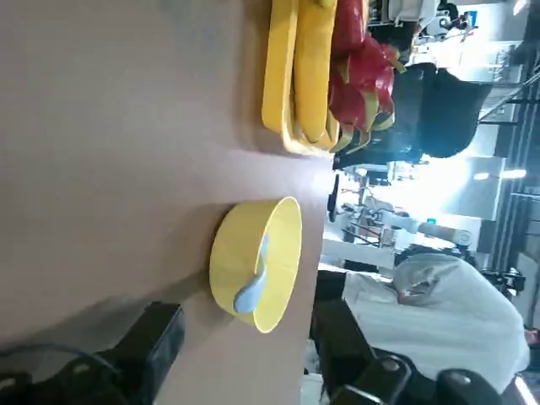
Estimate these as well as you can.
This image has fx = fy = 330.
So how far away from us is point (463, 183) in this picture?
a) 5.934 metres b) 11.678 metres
a) 5.934 metres
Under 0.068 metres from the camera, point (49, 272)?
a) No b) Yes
a) No
